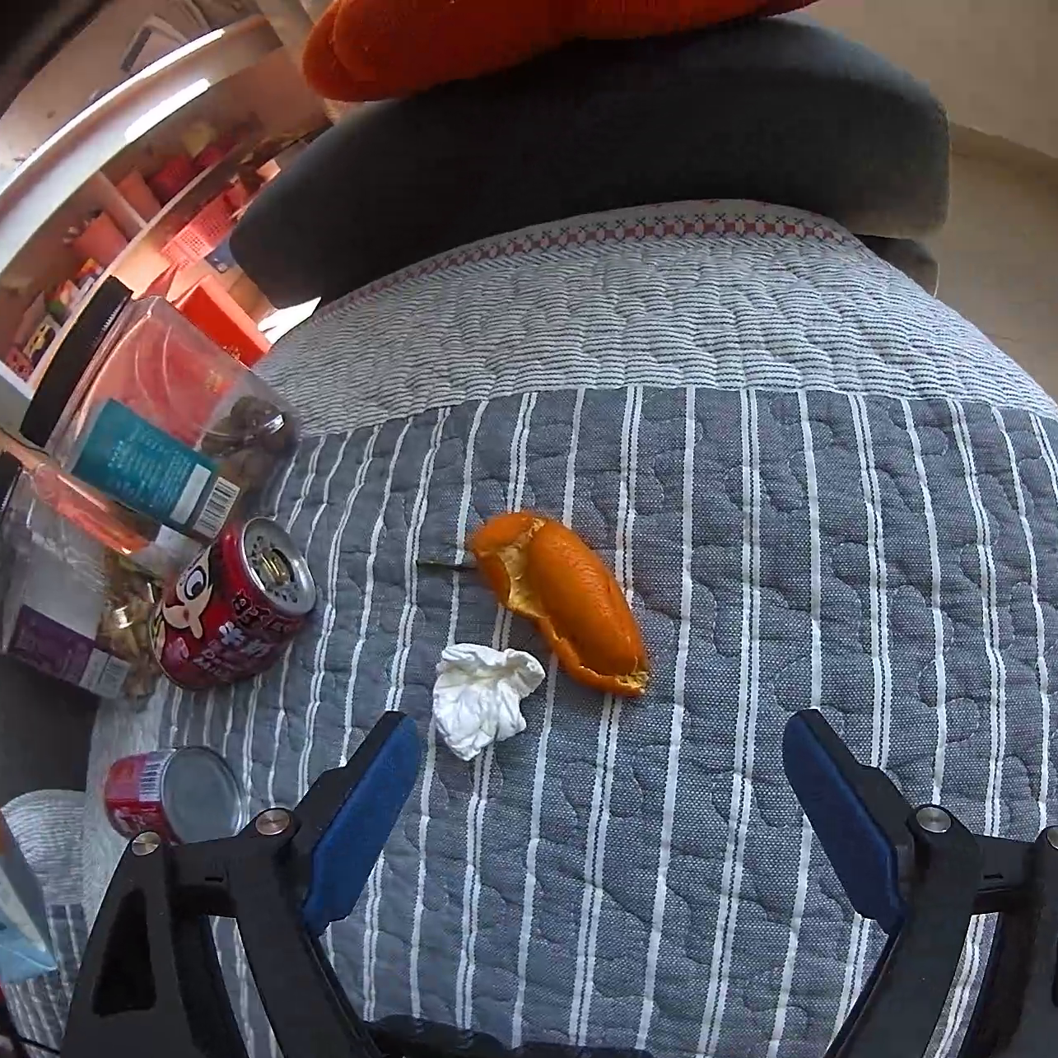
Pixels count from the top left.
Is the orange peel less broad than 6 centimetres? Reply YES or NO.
YES.
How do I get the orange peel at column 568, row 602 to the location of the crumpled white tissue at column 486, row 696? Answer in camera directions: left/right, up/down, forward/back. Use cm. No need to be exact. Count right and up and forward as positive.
[-3, -3, 0]
